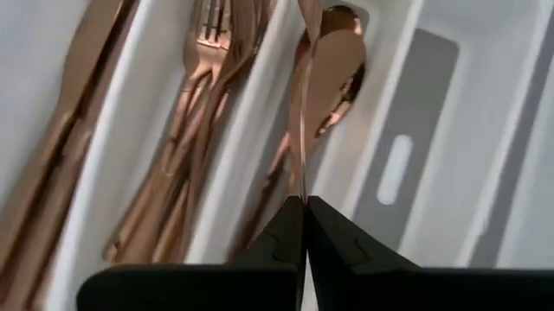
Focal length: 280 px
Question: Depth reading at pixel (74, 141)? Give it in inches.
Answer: 5.9 inches

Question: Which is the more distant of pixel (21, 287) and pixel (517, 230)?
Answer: pixel (517, 230)

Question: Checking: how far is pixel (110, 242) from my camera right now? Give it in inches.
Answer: 5.9 inches

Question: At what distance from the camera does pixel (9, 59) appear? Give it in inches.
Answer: 6.5 inches

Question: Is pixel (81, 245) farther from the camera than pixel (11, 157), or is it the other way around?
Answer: pixel (11, 157)

